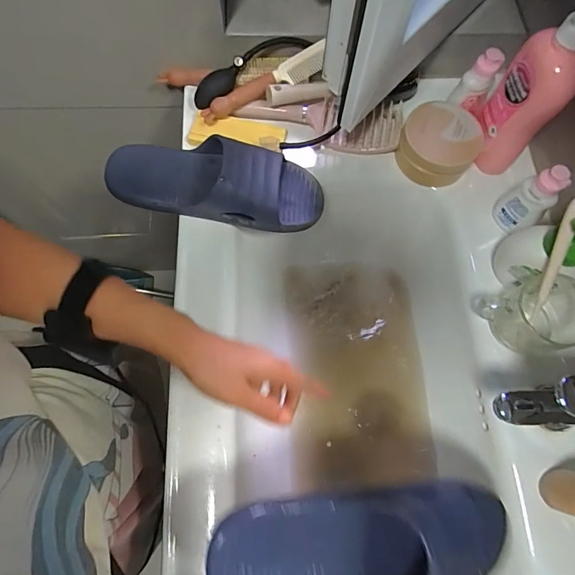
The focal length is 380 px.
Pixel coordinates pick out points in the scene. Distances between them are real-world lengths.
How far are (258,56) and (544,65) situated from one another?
359 millimetres

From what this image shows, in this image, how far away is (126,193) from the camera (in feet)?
1.605

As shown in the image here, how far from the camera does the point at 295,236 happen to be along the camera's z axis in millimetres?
597

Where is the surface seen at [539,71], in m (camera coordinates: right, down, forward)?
(0.281, -0.241, 0.424)

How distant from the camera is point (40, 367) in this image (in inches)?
14.84

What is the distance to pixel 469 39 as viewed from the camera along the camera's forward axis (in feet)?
1.782

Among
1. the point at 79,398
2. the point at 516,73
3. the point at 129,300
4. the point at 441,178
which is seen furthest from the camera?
the point at 441,178

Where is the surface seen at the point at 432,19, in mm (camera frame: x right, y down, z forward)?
(168, -310, 440)

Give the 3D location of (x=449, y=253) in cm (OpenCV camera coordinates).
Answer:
(24.2, -5.1, 56.9)

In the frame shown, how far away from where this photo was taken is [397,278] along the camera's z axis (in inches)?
23.58

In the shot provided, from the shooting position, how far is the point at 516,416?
35.1cm

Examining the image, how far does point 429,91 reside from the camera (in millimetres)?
601

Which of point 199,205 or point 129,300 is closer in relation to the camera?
point 129,300

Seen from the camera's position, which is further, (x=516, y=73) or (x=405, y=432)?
(x=405, y=432)

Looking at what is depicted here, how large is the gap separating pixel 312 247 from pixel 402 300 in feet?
0.539

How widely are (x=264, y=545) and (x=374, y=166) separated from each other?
48.4 cm

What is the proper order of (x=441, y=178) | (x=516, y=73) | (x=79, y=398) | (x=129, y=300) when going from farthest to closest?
(x=441, y=178) > (x=516, y=73) > (x=79, y=398) > (x=129, y=300)

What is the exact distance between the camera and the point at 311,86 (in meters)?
0.529

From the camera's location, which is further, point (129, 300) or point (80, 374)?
point (80, 374)

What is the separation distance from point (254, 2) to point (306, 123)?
7.51 inches

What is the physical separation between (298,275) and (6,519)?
0.455 meters

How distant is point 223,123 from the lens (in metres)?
0.550

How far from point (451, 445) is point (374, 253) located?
29.3cm
